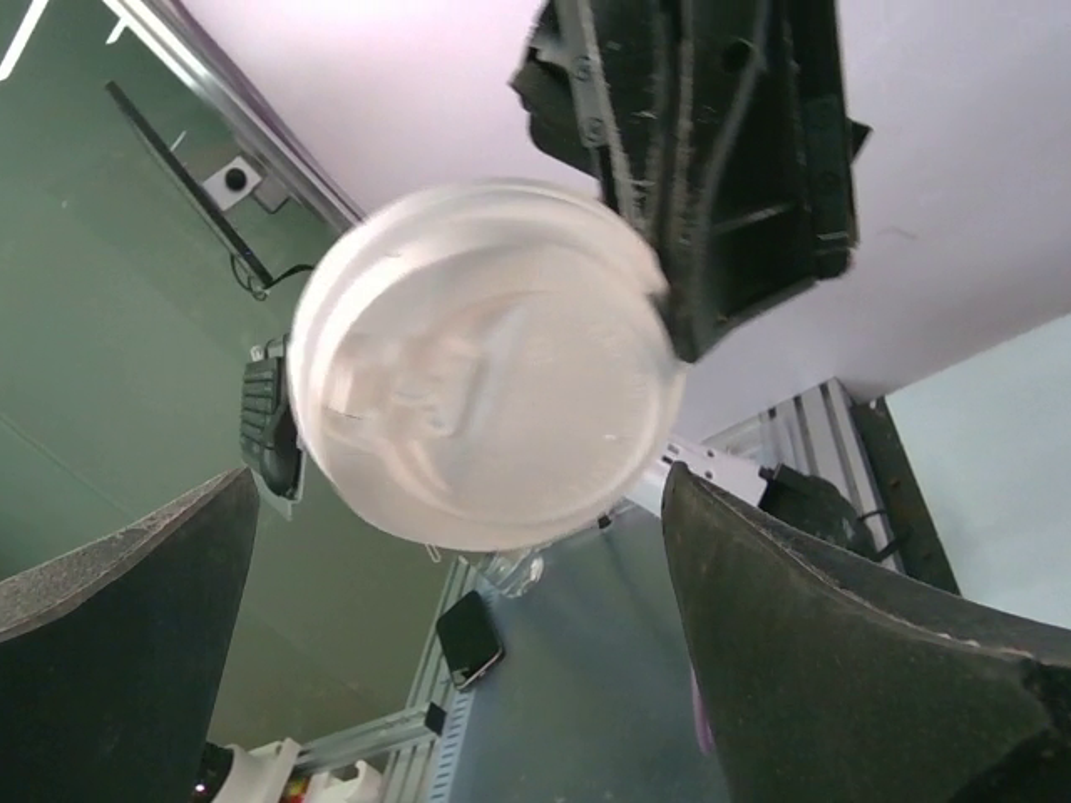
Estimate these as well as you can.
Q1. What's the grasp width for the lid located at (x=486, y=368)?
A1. ~8.0 cm

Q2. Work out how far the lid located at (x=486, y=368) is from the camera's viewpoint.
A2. ~14.9 cm

